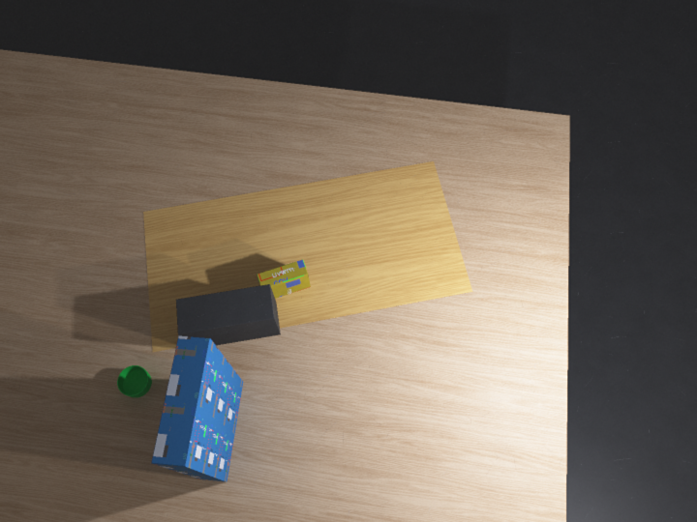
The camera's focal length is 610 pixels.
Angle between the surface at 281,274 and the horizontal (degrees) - 0°
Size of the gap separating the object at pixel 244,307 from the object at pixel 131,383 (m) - 0.08 meters
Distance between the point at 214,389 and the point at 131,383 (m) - 0.26 meters
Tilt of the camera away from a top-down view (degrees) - 24°
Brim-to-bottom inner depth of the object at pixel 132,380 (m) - 0.02 meters
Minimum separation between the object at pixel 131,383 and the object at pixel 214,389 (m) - 0.11 meters
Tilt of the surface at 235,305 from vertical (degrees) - 90°
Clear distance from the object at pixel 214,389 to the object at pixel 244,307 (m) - 0.06 meters
